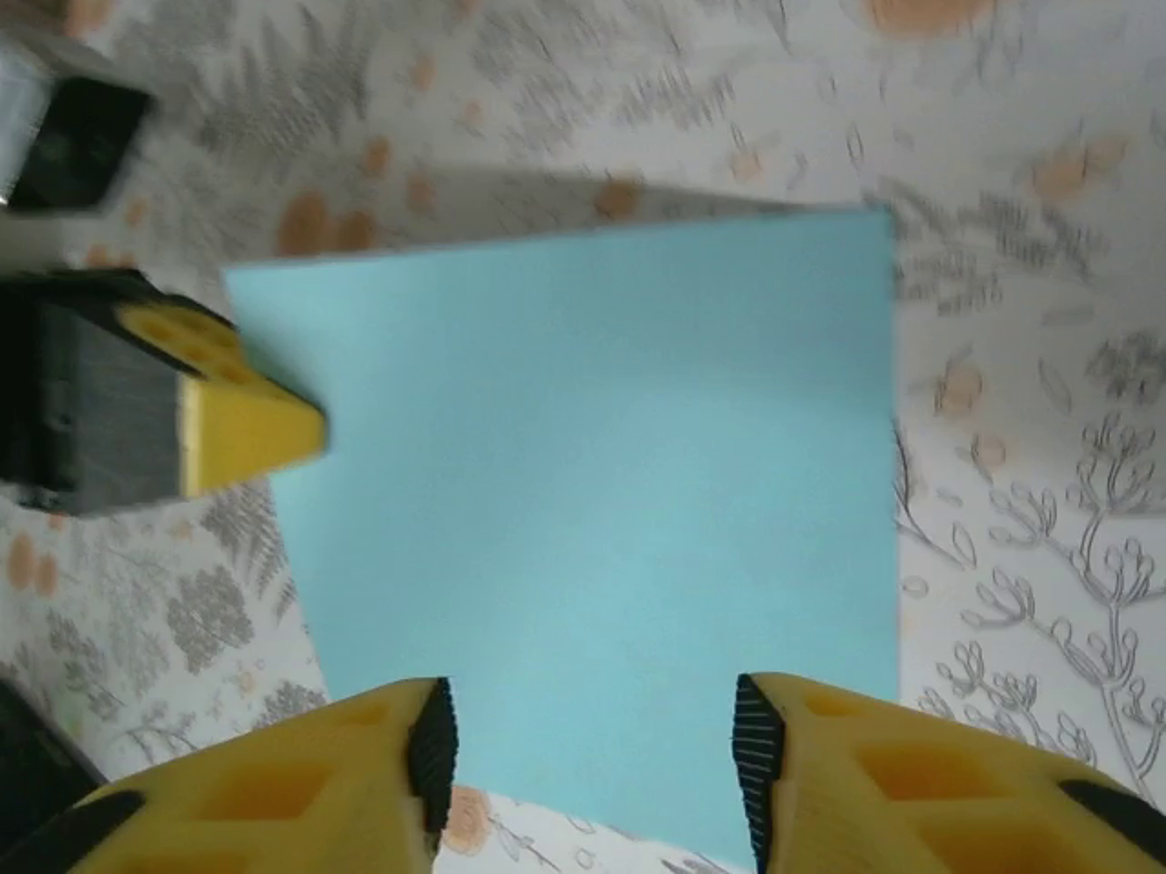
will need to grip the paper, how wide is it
18.8 centimetres wide.
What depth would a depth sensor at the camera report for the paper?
Close to 21.4 centimetres.
